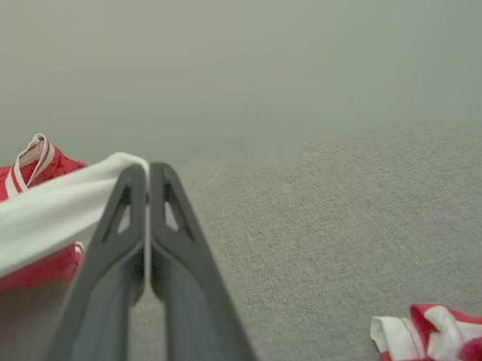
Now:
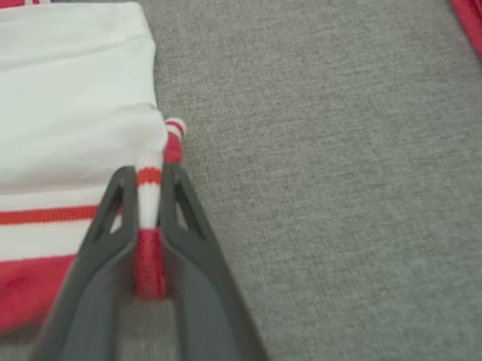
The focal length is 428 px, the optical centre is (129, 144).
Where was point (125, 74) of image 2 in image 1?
out of view
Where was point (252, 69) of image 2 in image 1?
out of view
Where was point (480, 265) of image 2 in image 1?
out of view
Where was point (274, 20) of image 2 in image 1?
out of view
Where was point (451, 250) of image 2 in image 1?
out of view
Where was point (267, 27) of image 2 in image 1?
out of view
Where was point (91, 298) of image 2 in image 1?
on the gripper
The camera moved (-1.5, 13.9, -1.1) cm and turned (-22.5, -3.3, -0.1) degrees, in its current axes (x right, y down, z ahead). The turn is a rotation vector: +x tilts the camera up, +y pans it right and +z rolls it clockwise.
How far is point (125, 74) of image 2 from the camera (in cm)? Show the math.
In image 1: out of view, so can't triangulate
Depth by eye ≈ 15.6 cm
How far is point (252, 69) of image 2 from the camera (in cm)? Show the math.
In image 1: out of view, so can't triangulate
Depth by eye ≈ 16.1 cm
